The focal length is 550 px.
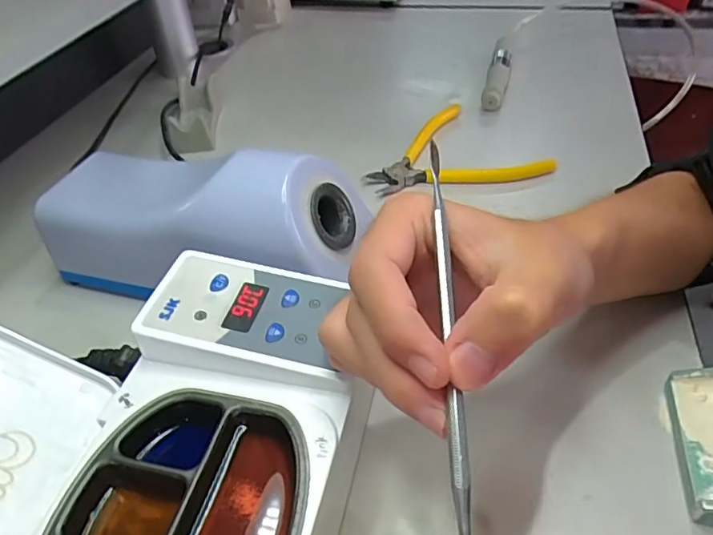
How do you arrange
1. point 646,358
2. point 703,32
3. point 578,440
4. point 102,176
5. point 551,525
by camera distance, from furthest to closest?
1. point 703,32
2. point 102,176
3. point 646,358
4. point 578,440
5. point 551,525

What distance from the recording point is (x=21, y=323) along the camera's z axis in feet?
1.197

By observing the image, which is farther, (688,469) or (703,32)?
(703,32)

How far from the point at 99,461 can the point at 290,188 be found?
0.161 m

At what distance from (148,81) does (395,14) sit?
0.382 metres

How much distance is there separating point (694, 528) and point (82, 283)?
37.9cm

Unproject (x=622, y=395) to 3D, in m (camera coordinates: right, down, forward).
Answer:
(0.142, 0.068, 0.293)

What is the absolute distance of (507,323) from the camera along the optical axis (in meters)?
0.162

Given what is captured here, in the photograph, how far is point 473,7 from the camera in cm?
80.1

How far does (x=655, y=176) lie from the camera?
0.324m

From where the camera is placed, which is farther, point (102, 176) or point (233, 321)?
point (102, 176)

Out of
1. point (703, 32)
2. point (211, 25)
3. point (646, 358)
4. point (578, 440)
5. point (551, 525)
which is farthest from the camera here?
point (703, 32)

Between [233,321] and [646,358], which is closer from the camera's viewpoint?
[233,321]

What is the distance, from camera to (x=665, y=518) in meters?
0.248

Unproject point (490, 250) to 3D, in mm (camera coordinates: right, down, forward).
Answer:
(49, -6, 201)

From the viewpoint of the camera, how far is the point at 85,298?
37.5 centimetres

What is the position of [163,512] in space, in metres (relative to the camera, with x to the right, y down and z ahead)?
(-0.080, 0.101, 0.227)

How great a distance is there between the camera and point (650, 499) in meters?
0.255

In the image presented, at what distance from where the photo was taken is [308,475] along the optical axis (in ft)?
0.705

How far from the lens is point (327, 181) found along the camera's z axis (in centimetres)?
32.5

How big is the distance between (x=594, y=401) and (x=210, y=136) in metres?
0.392

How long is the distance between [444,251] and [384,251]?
0.024 meters

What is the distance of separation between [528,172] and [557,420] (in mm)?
228
